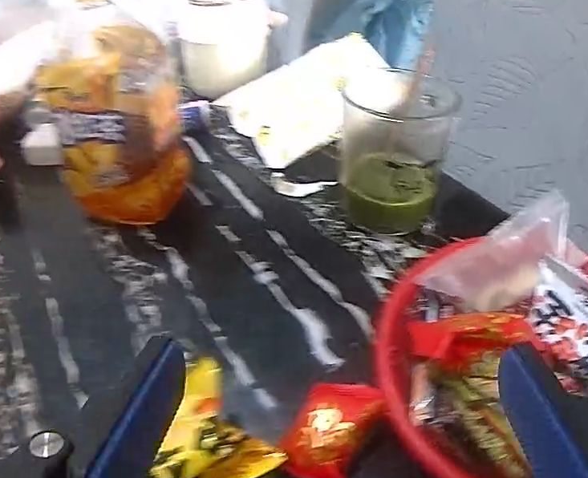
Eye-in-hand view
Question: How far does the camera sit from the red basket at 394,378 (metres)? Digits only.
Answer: 0.222

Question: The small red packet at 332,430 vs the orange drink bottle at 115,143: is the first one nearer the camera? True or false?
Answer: true

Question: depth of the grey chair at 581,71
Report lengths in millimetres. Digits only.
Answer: 500

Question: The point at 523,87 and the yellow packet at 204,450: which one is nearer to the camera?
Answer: yellow packet at 204,450

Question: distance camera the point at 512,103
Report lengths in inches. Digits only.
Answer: 22.4

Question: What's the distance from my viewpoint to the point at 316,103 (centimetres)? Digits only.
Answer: 45.6

